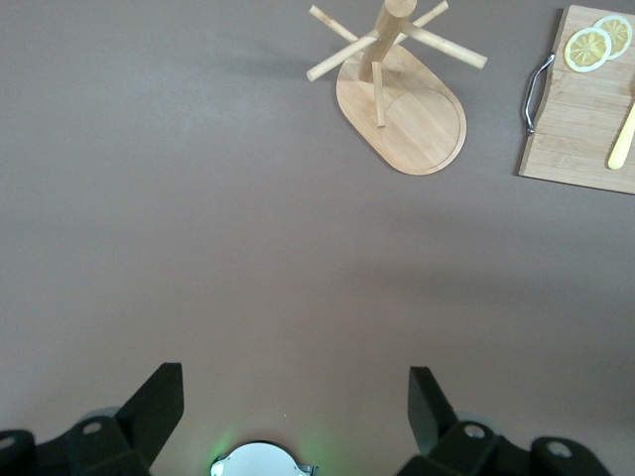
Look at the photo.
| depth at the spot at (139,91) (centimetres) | 58 |
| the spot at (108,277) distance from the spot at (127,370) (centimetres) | 18 |
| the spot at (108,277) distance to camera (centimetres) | 65 |
